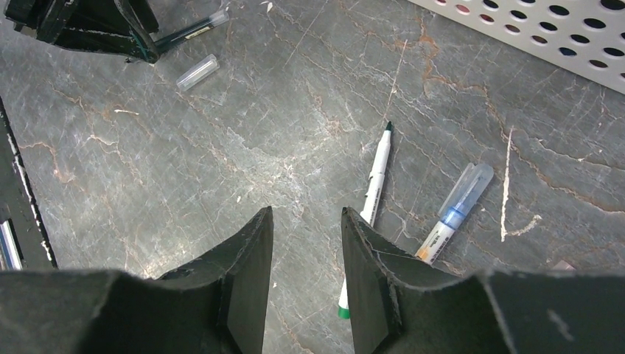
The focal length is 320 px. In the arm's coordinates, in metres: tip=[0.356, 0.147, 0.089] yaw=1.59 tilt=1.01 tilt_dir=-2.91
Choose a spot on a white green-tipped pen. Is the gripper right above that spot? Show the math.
White green-tipped pen: at (372, 200)
Spot straight below the gripper: (345, 211)
Offset right in the picture ≈ 0.020 m
Offset up in the picture ≈ 0.008 m
Picture right, in the arm's axes = (cos(yaw), sin(yaw)) = (cos(1.59), sin(1.59)) = (-0.019, 1.000)
Picture up, in the arm's axes = (-sin(yaw), cos(yaw)) = (-1.000, -0.019)
Move = offset right × picture right + offset up × picture up = 0.020 × (-0.019, 1.000) + 0.008 × (-1.000, -0.019) = (-0.008, 0.020) m
Target = tip + move = (0.356, 0.147) + (-0.008, 0.020) = (0.348, 0.167) m
Distance to move = √((-0.008)² + 0.020²) = 0.022 m
Lined up (within 0.02 m)? 0.022 ≥ 0.02, so no
